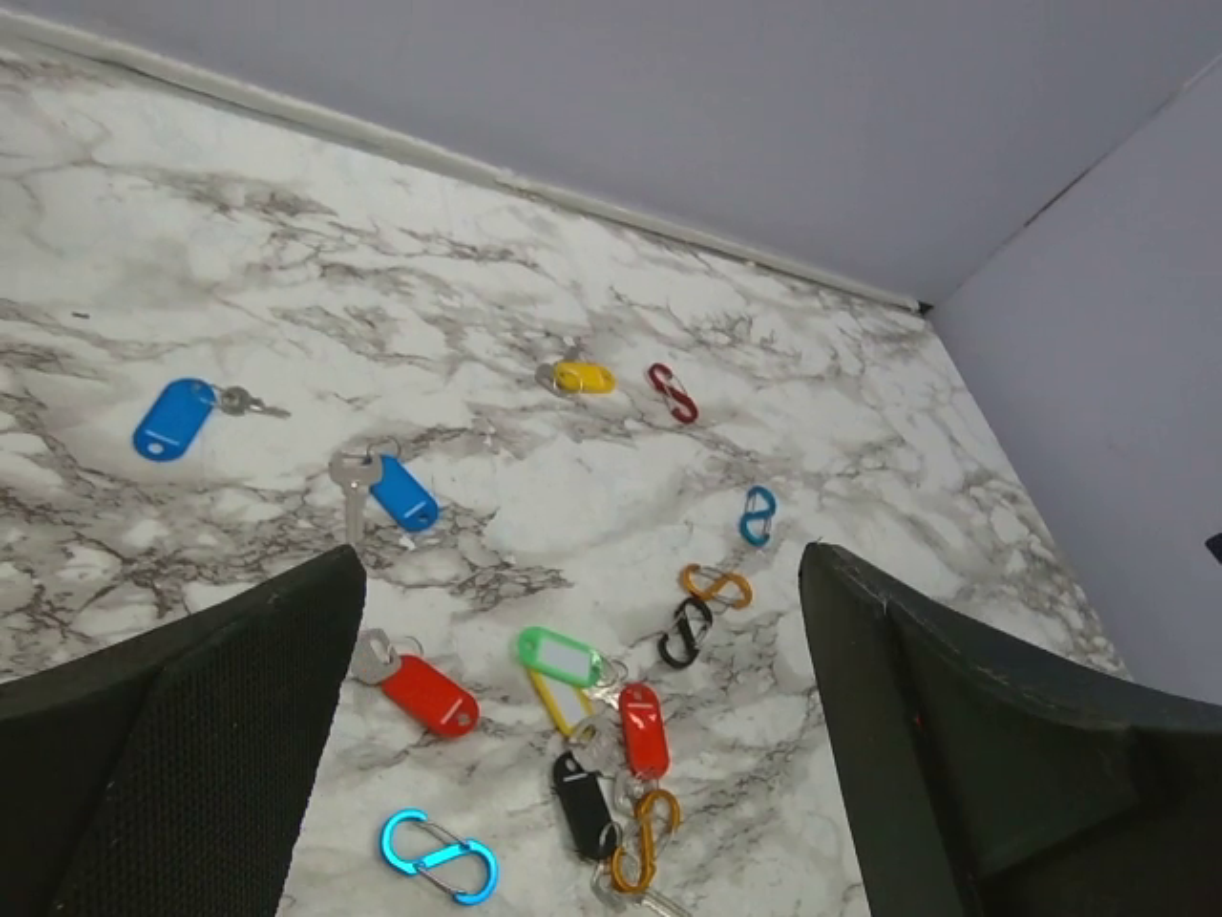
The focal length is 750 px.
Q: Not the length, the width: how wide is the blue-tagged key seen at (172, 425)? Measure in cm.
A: 2.2 centimeters
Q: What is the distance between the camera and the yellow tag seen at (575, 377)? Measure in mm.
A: 495 millimeters
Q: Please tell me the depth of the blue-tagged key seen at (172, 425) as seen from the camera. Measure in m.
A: 0.341 meters
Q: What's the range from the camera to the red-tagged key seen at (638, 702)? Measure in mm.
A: 386 millimeters
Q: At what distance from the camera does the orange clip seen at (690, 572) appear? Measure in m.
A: 0.457 meters
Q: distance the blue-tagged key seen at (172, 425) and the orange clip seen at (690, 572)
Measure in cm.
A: 28.7 centimeters
